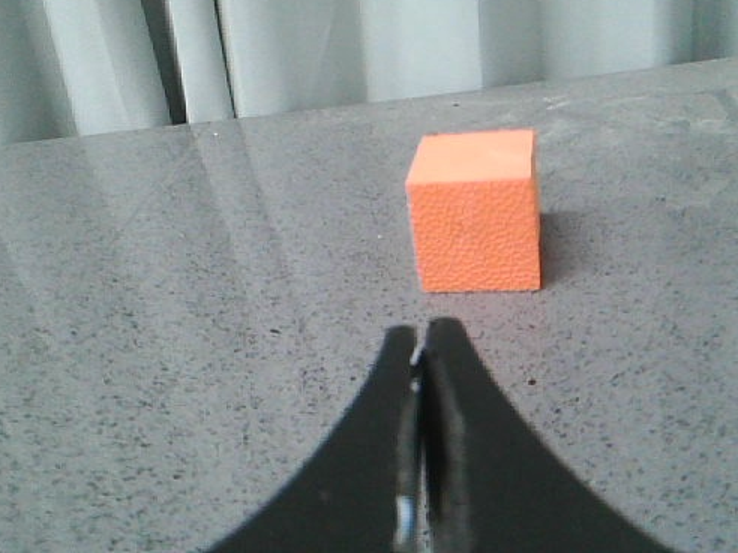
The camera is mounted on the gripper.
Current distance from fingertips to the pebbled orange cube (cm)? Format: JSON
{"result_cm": 22.2}
